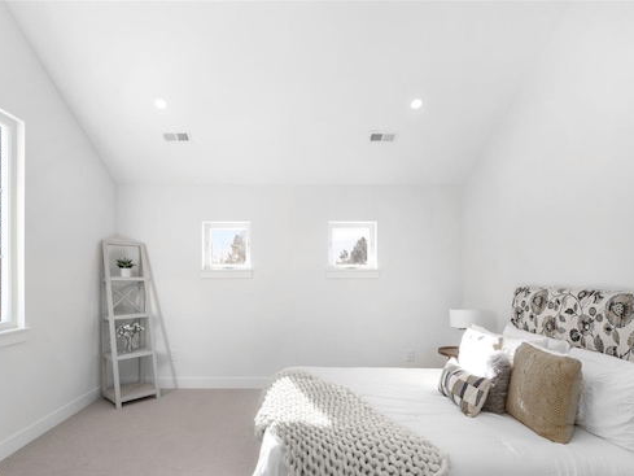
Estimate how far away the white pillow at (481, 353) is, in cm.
215.6
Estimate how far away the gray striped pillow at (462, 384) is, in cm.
187.8
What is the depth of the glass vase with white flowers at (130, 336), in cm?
362.9
